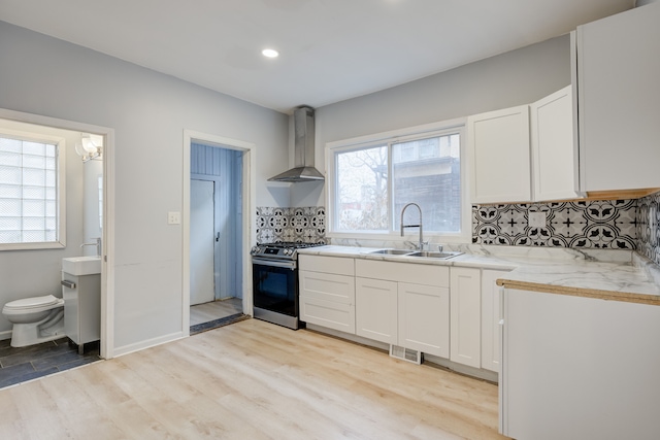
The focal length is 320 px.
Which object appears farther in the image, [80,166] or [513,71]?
[80,166]

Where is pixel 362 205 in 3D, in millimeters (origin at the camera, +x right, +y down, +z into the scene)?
(382, -170, 3727)

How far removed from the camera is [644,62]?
132cm

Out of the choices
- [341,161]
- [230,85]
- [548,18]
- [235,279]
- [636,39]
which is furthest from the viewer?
[235,279]

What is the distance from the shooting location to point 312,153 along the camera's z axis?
13.3 ft

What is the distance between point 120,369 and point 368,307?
6.79 feet

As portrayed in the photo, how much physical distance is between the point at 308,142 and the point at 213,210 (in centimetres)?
176

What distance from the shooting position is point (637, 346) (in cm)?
132

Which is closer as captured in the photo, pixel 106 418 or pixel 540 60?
pixel 106 418

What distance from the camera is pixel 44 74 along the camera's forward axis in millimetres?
2373

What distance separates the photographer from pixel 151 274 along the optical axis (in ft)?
9.66

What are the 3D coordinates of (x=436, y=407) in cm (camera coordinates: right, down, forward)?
(67, 118, 199)

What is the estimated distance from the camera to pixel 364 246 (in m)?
3.61

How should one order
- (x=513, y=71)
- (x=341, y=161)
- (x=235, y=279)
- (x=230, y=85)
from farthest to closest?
(x=235, y=279) → (x=341, y=161) → (x=230, y=85) → (x=513, y=71)

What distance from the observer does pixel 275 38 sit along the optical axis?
2467 millimetres

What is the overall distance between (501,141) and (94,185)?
4.30 m

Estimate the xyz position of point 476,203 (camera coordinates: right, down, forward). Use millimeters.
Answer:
(1216, -137, 2621)

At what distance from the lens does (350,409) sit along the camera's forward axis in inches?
77.5

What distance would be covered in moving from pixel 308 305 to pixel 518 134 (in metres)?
2.45

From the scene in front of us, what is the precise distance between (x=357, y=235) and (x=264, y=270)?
45.5 inches

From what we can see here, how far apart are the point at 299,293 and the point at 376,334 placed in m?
0.99

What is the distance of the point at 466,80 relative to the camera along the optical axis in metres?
2.90

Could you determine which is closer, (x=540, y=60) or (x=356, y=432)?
(x=356, y=432)
